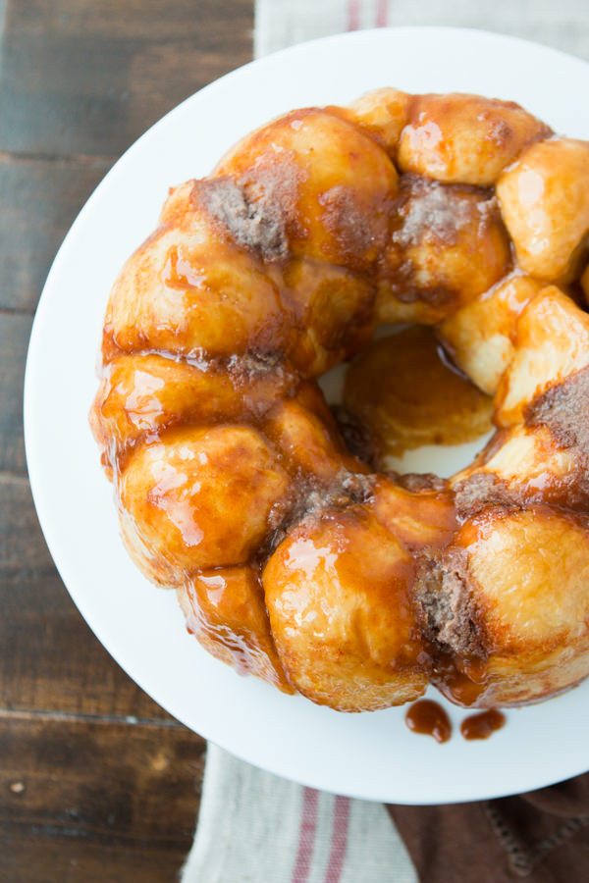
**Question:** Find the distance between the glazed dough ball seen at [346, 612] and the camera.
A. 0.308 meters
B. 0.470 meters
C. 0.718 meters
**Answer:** B

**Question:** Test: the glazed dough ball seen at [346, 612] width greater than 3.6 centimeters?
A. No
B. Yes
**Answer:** B

